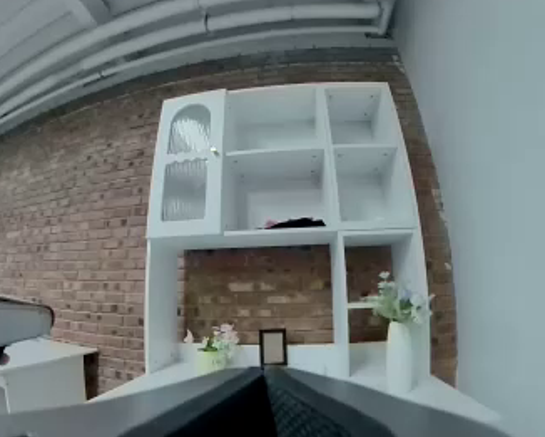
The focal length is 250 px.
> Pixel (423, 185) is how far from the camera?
1.175 m
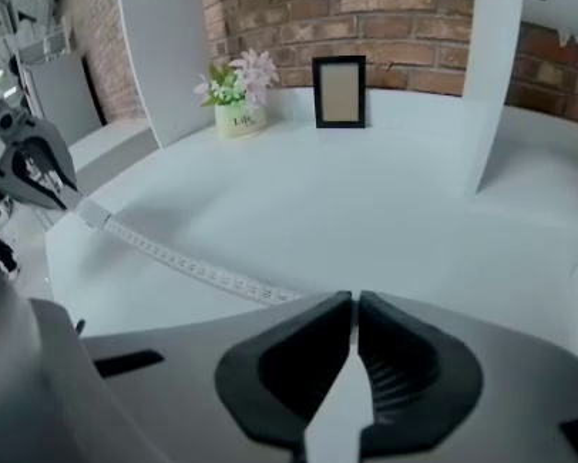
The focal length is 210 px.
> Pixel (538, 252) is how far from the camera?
0.125 m
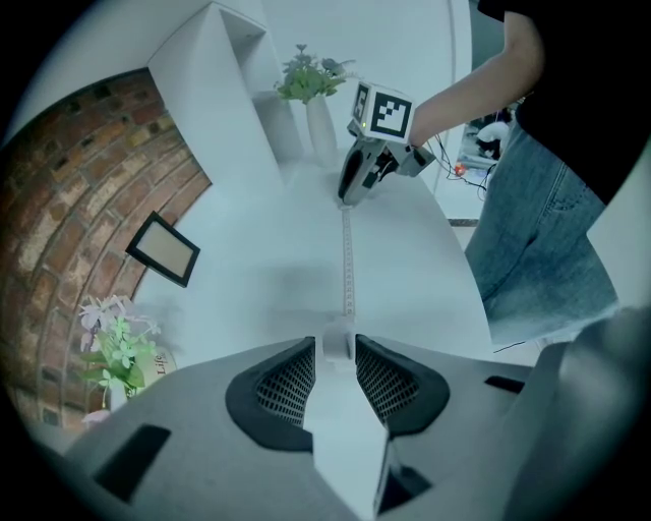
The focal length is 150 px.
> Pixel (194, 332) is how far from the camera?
0.204 m
